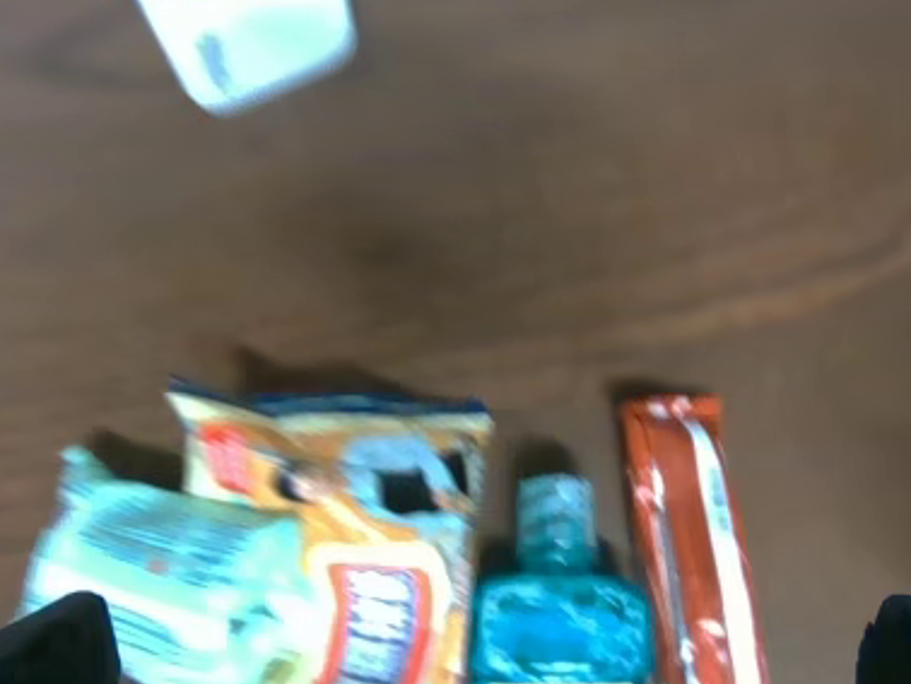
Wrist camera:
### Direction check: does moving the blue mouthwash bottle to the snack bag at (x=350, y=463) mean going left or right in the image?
Left.

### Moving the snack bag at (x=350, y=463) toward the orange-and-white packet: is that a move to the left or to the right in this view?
Right.

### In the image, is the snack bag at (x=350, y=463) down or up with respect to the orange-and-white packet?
Up.

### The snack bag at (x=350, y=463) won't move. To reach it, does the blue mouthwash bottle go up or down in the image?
Up.

